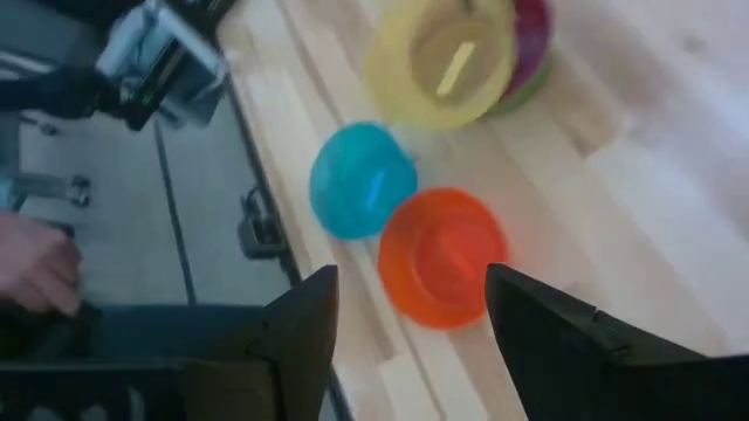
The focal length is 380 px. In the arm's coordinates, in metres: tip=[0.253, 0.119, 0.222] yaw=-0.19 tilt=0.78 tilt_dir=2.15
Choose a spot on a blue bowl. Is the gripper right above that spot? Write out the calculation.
Blue bowl: at (363, 180)
Going straight down, the gripper lands at: (557, 279)
Offset right in the image ≈ -0.190 m
Offset up in the image ≈ 0.107 m
Image right, in the arm's axes = (cos(yaw), sin(yaw)) = (cos(-0.19), sin(-0.19)) = (0.982, -0.189)
Image up, in the arm's axes = (-sin(yaw), cos(yaw)) = (0.189, 0.982)
Move = offset right × image right + offset up × image up = -0.190 × (0.982, -0.189) + 0.107 × (0.189, 0.982) = (-0.166, 0.141) m
Target = tip + move = (0.253, 0.119) + (-0.166, 0.141) = (0.087, 0.260) m
Length of the move = √((-0.166)² + 0.141²) = 0.218 m
Lined up (within 0.02 m)? 0.218 ≥ 0.02, so no
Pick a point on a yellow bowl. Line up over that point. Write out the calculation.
Yellow bowl: at (440, 59)
Going straight down, the gripper lands at: (557, 279)
Offset right in the image ≈ -0.067 m
Offset up in the image ≈ 0.182 m
Image right, in the arm's axes = (cos(yaw), sin(yaw)) = (cos(-0.19), sin(-0.19)) = (0.982, -0.189)
Image up, in the arm's axes = (-sin(yaw), cos(yaw)) = (0.189, 0.982)
Move = offset right × image right + offset up × image up = -0.067 × (0.982, -0.189) + 0.182 × (0.189, 0.982) = (-0.031, 0.191) m
Target = tip + move = (0.253, 0.119) + (-0.031, 0.191) = (0.222, 0.310) m
Length of the move = √((-0.031)² + 0.191²) = 0.193 m
Lined up before the move (within 0.02 m)? 0.193 ≥ 0.02, so no
